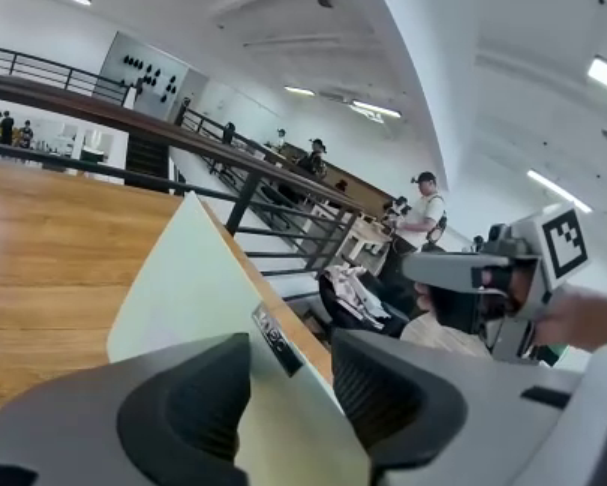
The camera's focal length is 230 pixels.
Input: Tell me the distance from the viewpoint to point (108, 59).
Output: ~3.40 m.
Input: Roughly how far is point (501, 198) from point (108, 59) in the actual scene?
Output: ~9.84 m.
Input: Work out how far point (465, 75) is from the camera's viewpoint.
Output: ~2.07 m.
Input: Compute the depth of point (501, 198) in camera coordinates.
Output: ~4.05 m.
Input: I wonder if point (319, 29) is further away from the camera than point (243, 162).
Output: Yes.
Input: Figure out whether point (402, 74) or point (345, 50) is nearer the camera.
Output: Point (402, 74).
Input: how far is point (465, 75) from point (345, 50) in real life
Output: ~2.53 m.
